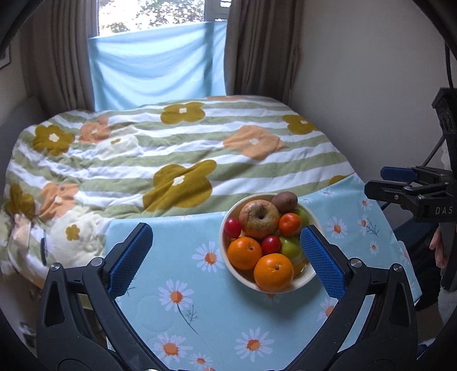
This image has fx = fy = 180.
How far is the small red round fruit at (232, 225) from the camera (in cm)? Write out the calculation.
Physical size ≈ 3.4 cm
Edge pixels: (232, 218), (232, 238)
Size in the image = 238 - 218 = 20 px
Depth = focal length · physical size / size in the image = 180 · 3.4 / 20 = 30.6 cm
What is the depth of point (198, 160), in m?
0.733
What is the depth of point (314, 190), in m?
0.637
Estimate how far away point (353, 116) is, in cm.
80.4
